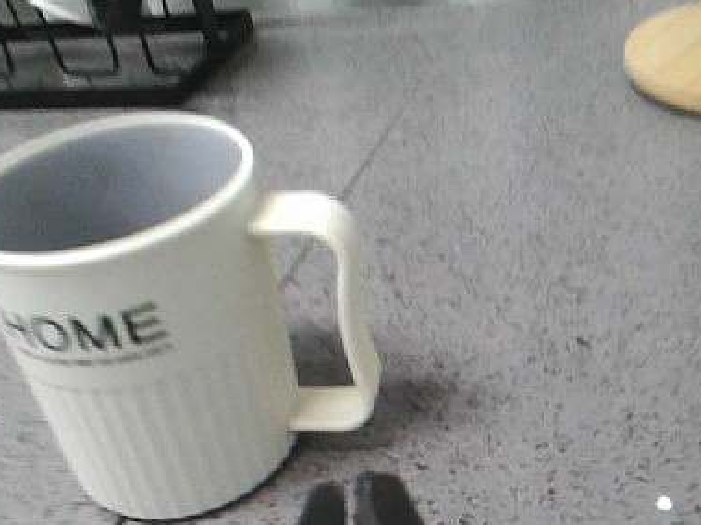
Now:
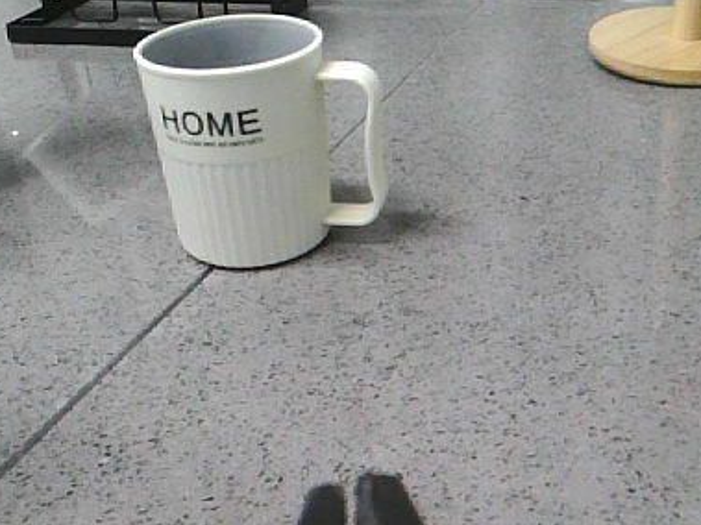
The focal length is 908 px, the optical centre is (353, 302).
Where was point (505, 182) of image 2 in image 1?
[550, 311]
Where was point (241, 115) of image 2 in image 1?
[128, 316]
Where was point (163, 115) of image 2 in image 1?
[6, 321]
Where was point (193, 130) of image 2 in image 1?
[55, 344]
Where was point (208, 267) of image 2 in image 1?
[117, 518]
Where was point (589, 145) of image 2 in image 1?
[658, 231]
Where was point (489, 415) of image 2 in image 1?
out of view
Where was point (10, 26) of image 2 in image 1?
out of view
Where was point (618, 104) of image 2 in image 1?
[683, 156]
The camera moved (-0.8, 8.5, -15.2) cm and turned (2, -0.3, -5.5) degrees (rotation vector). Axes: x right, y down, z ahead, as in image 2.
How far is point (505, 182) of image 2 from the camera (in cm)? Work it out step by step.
In image 1: (550, 311)
Lens distortion: small
Without the rotation = (550, 311) rotated by (-2, 0.3, 5.5) degrees = (552, 362)
Shift in y = 362 - 182 = 180 px
Pixels from centre = 362 - 302 = 60 px
Depth = (focal length × move down - pixels from centre × move ahead) / shift = (908 × 8.5 - 60 × (-15.2)) / 180 = (7718 - (-912)) / 180 = 8630 / 180 = 47.9 cm
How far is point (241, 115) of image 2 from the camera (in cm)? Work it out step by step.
In image 1: (128, 316)
Lens distortion: small
Without the rotation = (128, 316) rotated by (-2, 0.3, 5.5) degrees = (131, 326)
Shift in y = 326 - 115 = 211 px
Pixels from centre = 326 - 302 = 24 px
Depth = (focal length × move down - pixels from centre × move ahead) / shift = (908 × 8.5 - 24 × (-15.2)) / 211 = (7718 - (-364.8)) / 211 = 8082.8 / 211 = 38.3 cm
